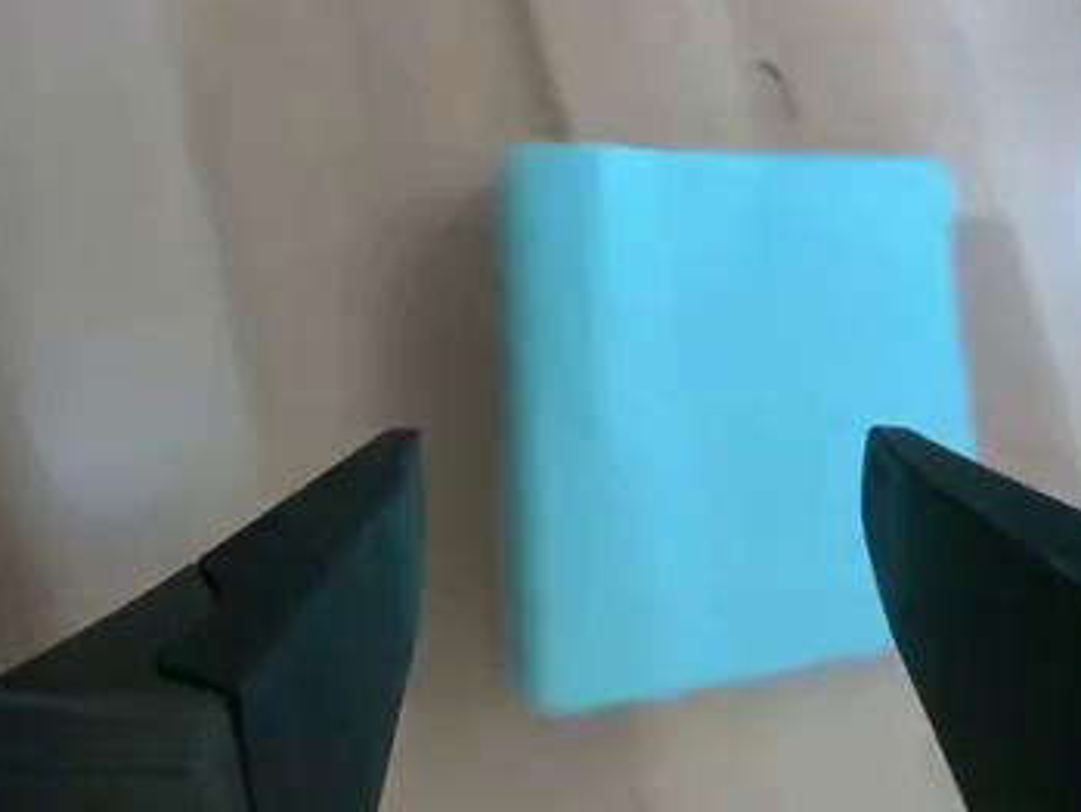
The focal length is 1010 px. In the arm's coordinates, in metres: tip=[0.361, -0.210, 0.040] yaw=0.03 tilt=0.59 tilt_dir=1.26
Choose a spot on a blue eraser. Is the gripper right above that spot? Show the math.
Blue eraser: at (726, 277)
Spot straight below the gripper: (611, 471)
Gap right in the picture ≈ 0.017 m
Gap up in the picture ≈ 0.028 m
Picture right, in the arm's axes = (cos(yaw), sin(yaw)) = (cos(0.03), sin(0.03)) = (1.000, 0.030)
Picture up, in the arm's axes = (-sin(yaw), cos(yaw)) = (-0.030, 1.000)
Move = gap right * picture right + gap up * picture up = 0.017 * (1.000, 0.030) + 0.028 * (-0.030, 1.000) = (0.016, 0.029) m
Goal = tip + move = (0.361, -0.210) + (0.016, 0.029) = (0.377, -0.181) m
Distance to move = sqrt(0.016^2 + 0.029^2) = 0.033 m
Lined up (within 0.02 m)? 0.033 >= 0.02, so no
